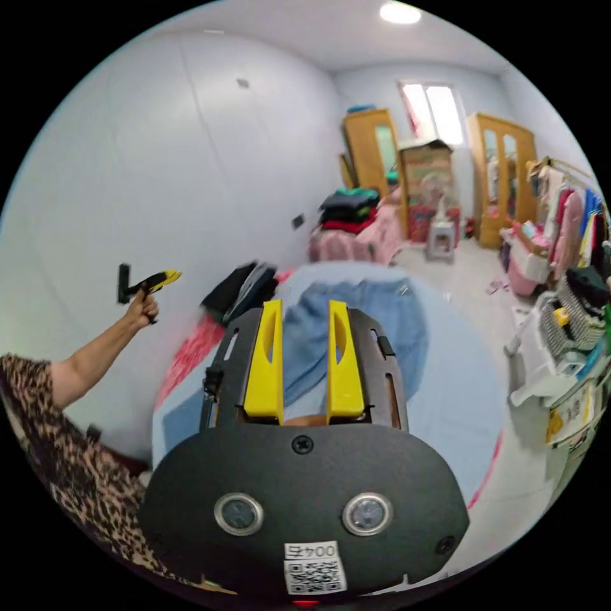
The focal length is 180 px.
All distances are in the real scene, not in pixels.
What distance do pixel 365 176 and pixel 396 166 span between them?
0.475 meters

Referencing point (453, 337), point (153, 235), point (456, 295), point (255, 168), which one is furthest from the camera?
point (456, 295)

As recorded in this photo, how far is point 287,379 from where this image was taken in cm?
50.7

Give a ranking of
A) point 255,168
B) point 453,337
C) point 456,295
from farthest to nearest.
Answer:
point 456,295, point 255,168, point 453,337

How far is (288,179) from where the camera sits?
4.161 ft

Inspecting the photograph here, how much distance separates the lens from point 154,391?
0.766 metres

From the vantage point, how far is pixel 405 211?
6.775 feet

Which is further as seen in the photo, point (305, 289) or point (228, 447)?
point (305, 289)

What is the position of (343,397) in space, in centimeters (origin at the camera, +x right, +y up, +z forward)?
(1.5, -3.3, 6.4)

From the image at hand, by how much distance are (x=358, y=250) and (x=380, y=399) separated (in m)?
1.482

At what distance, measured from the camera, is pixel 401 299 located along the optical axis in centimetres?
59.0

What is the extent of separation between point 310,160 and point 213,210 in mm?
1229

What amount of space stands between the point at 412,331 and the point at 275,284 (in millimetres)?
674

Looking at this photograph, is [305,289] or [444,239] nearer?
[305,289]

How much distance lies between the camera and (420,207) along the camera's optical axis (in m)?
1.860

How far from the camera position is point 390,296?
24.32 inches

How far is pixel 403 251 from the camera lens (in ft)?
7.239

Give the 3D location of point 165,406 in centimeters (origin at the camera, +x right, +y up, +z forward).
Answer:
(-59.3, -39.8, 55.0)

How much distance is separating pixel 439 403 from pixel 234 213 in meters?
1.341

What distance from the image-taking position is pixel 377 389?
0.066 metres

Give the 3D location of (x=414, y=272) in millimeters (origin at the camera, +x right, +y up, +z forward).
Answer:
(1298, 472, 1837)

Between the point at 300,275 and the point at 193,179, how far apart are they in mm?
855

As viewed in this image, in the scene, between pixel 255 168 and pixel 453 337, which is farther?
pixel 255 168
